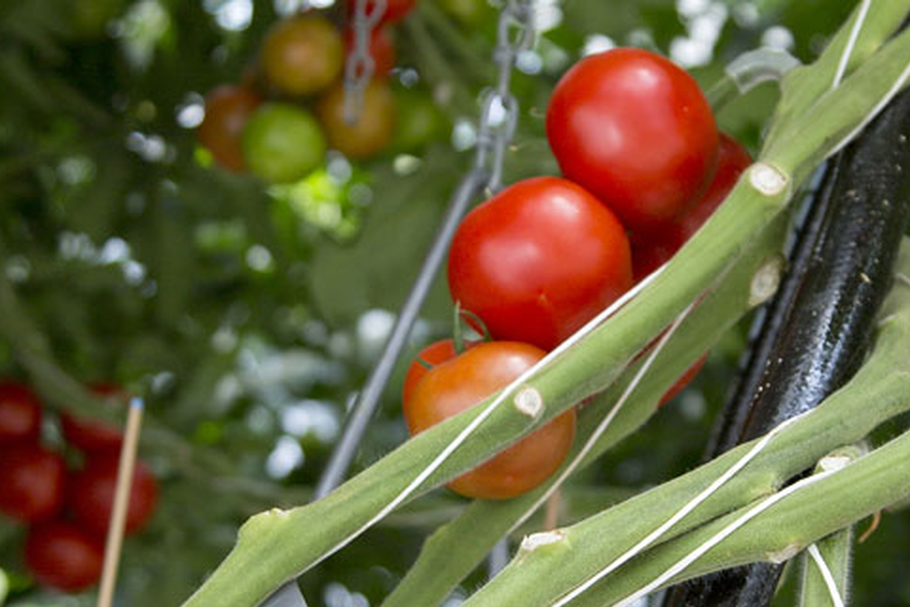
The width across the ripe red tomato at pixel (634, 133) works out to 6.9 centimetres.
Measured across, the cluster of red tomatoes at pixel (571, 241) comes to 9.8 centimetres.
